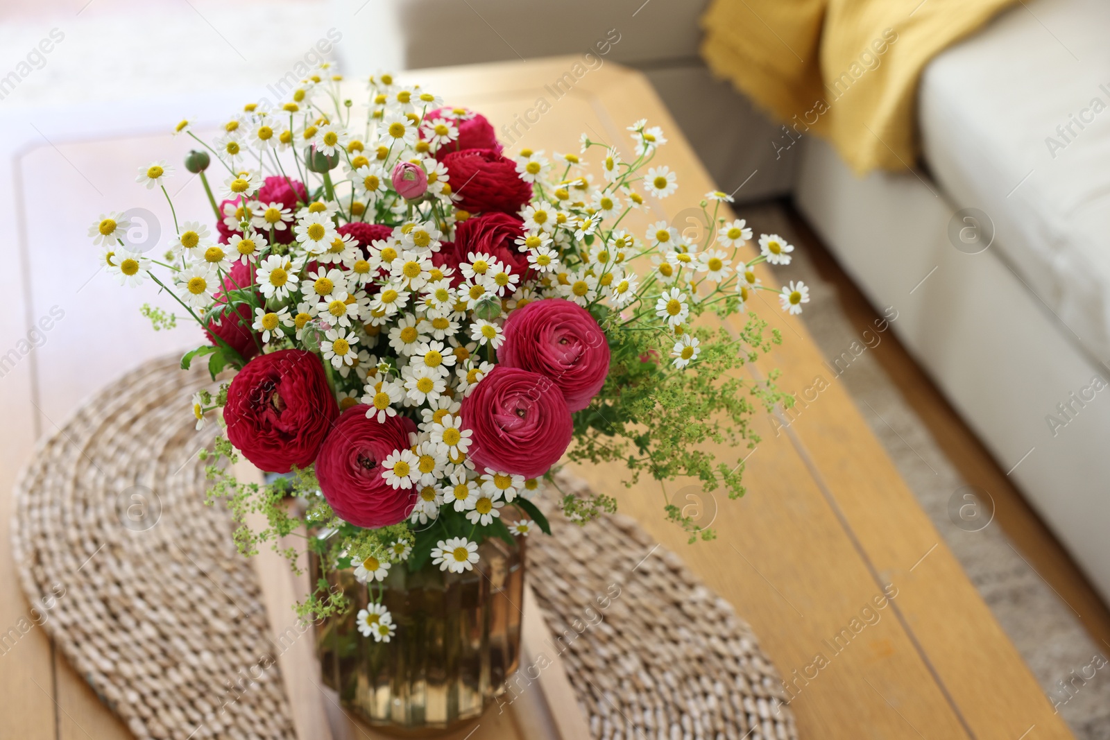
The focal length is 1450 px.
What's the minimum gripper opening that fits around the red ranunculus flower at (280, 410) (centimetres)? No need to be exact. approximately 6 centimeters
Depth to the bouquet of flowers, please. Give it in centimetres. No need to be exact. approximately 68 centimeters
Looking at the bouquet of flowers, how wide is it (centimetres)? No need to be exact. approximately 33 centimeters
how wide the pink ranunculus flower at (364, 468) is (centimetres)? No need to be exact. approximately 6 centimeters
Quick one: depth of the pink ranunculus flower at (364, 468) (centimetres)? No need to be exact. approximately 68 centimeters
